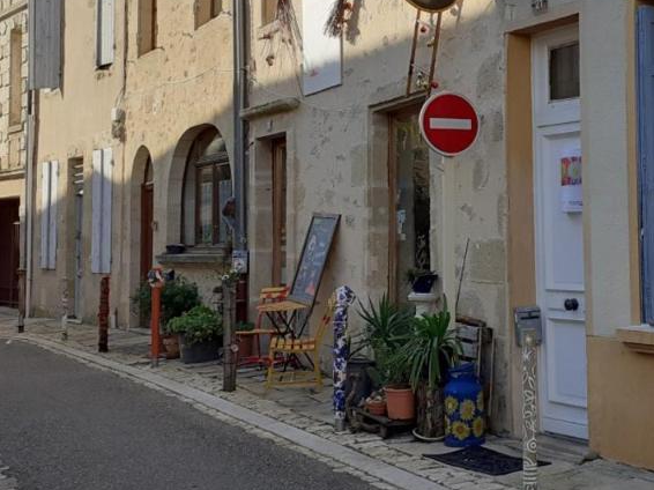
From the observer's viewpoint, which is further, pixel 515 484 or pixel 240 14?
pixel 240 14

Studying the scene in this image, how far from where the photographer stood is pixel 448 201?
8.35 m

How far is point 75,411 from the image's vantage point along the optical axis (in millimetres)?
9403

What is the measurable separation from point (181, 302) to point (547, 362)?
6329 millimetres

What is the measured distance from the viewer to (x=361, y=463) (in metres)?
7.00

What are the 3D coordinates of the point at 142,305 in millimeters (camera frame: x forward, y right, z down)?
(15217, -2386, 775)

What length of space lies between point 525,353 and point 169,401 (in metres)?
4.61

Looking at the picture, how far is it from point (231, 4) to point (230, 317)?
4.58m

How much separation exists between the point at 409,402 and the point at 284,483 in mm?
1445

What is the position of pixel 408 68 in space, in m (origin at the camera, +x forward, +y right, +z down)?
(8.98, 0.65, -1.42)

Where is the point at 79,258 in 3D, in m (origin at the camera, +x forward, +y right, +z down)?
(18.66, -3.93, 0.19)

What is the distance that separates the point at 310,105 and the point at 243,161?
6.28 feet

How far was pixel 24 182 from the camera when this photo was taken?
20650 mm

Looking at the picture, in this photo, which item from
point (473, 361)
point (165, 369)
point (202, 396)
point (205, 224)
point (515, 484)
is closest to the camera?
point (515, 484)

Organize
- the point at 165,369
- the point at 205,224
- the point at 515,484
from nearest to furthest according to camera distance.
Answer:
the point at 515,484 → the point at 165,369 → the point at 205,224

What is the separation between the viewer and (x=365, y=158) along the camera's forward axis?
10.0 meters

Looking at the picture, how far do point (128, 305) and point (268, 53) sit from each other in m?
5.36

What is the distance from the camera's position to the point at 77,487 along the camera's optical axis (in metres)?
6.72

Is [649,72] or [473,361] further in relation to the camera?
[473,361]

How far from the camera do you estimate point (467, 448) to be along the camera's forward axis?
24.0ft

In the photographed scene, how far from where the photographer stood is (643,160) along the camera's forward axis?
629cm

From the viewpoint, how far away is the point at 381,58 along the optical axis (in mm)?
9651

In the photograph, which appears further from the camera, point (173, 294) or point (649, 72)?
point (173, 294)
